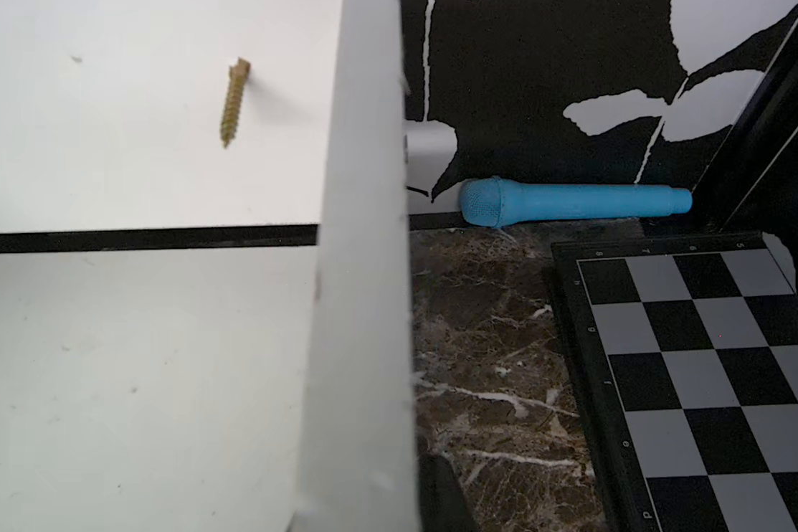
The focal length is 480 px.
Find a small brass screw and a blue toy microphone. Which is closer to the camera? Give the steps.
Small brass screw: pixel (238, 72), depth ≈ 12.0 cm
Blue toy microphone: pixel (496, 201), depth ≈ 47.3 cm
Depths: 12.0 < 47.3
Closer to the camera: small brass screw
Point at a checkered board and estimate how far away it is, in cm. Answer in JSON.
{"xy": [763, 508], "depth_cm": 30.2}
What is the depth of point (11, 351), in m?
0.18
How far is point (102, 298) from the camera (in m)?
0.19
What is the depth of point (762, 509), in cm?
30.2
